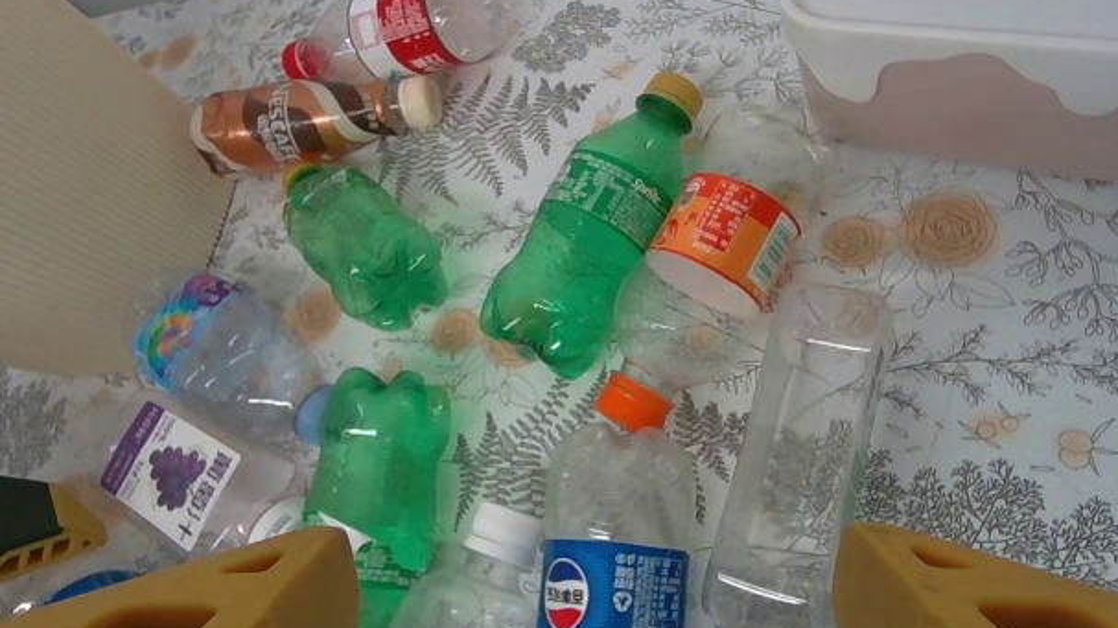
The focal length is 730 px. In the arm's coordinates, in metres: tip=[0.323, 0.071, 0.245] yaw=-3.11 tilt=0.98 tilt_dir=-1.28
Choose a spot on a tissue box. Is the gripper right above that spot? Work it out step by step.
Tissue box: pixel (980, 4)
Spot straight below the gripper: (793, 625)
Gap right in the picture ≈ 0.103 m
Gap up in the picture ≈ 0.207 m
Picture right, in the arm's axes = (cos(yaw), sin(yaw)) = (cos(-3.11), sin(-3.11)) = (-1.000, -0.032)
Picture up, in the arm's axes = (-sin(yaw), cos(yaw)) = (0.032, -1.000)
Move = gap right × picture right + gap up × picture up = 0.103 × (-1.000, -0.032) + 0.207 × (0.032, -1.000) = (-0.096, -0.210) m
Goal = tip + move = (0.323, 0.071) + (-0.096, -0.210) = (0.227, -0.139) m
Length of the move = √((-0.096)² + (-0.210)²) = 0.231 m
Lined up (within 0.02 m)? 0.231 ≥ 0.02, so no
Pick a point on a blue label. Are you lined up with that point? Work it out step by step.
Blue label: pixel (612, 597)
Spot straight below the gripper: (793, 625)
Gap right in the picture ≈ -0.062 m
Gap up in the picture ≈ 0.011 m
Picture right, in the arm's axes = (cos(yaw), sin(yaw)) = (cos(-3.11), sin(-3.11)) = (-1.000, -0.032)
Picture up, in the arm's axes = (-sin(yaw), cos(yaw)) = (0.032, -1.000)
Move = gap right × picture right + gap up × picture up = -0.062 × (-1.000, -0.032) + 0.011 × (0.032, -1.000) = (0.062, -0.009) m
Goal = tip + move = (0.323, 0.071) + (0.062, -0.009) = (0.385, 0.062) m
Length of the move = √(0.062² + (-0.009)²) = 0.063 m
Lined up (within 0.02 m)? 0.063 ≥ 0.02, so no
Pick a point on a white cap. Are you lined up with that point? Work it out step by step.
White cap: pixel (505, 533)
Spot straight below the gripper: (793, 625)
Gap right in the picture ≈ -0.114 m
Gap up in the picture ≈ 0.039 m
Picture right, in the arm's axes = (cos(yaw), sin(yaw)) = (cos(-3.11), sin(-3.11)) = (-1.000, -0.032)
Picture up, in the arm's axes = (-sin(yaw), cos(yaw)) = (0.032, -1.000)
Move = gap right × picture right + gap up × picture up = -0.114 × (-1.000, -0.032) + 0.039 × (0.032, -1.000) = (0.115, -0.035) m
Goal = tip + move = (0.323, 0.071) + (0.115, -0.035) = (0.438, 0.036) m
Length of the move = √(0.115² + (-0.035)²) = 0.120 m
Lined up (within 0.02 m)? 0.120 ≥ 0.02, so no
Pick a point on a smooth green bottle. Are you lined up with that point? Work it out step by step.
Smooth green bottle: pixel (603, 210)
Spot straight below the gripper: (793, 625)
Gap right in the picture ≈ -0.061 m
Gap up in the picture ≈ 0.174 m
Picture right, in the arm's axes = (cos(yaw), sin(yaw)) = (cos(-3.11), sin(-3.11)) = (-1.000, -0.032)
Picture up, in the arm's axes = (-sin(yaw), cos(yaw)) = (0.032, -1.000)
Move = gap right × picture right + gap up × picture up = -0.061 × (-1.000, -0.032) + 0.174 × (0.032, -1.000) = (0.067, -0.172) m
Goal = tip + move = (0.323, 0.071) + (0.067, -0.172) = (0.390, -0.101) m
Length of the move = √(0.067² + (-0.172)²) = 0.185 m
Lined up (within 0.02 m)? 0.185 ≥ 0.02, so no
